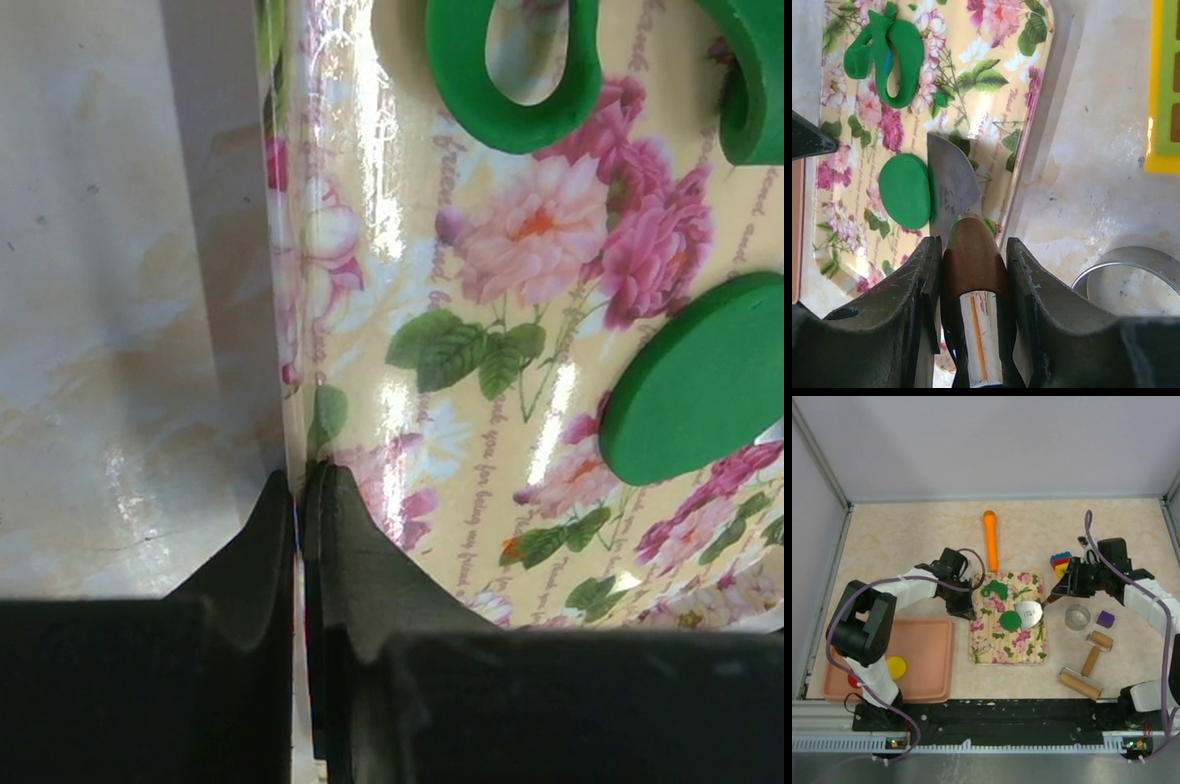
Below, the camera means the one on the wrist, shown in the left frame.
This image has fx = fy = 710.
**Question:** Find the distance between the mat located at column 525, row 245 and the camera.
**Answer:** It's roughly 13.1 cm from the lens.

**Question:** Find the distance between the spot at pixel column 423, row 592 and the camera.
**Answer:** It's roughly 8.8 cm from the lens.

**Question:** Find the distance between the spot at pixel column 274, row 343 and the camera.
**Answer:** It's roughly 12.4 cm from the lens.

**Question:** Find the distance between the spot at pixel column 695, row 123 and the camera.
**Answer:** It's roughly 13.1 cm from the lens.

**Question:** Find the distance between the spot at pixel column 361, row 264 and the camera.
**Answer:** It's roughly 11.7 cm from the lens.

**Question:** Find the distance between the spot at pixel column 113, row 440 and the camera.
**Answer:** It's roughly 11.9 cm from the lens.

